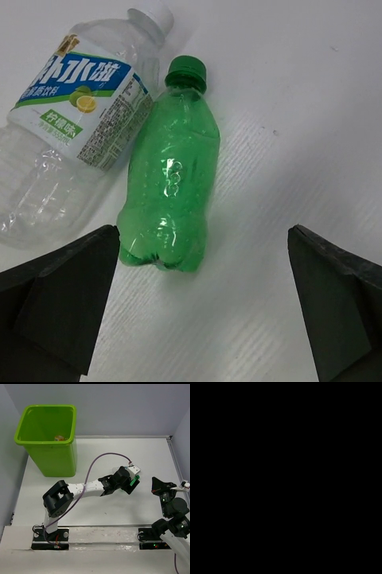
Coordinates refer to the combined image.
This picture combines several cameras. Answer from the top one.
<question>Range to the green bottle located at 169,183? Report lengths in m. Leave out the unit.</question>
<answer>0.196</answer>
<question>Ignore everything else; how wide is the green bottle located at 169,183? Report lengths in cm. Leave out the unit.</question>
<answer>5.9</answer>
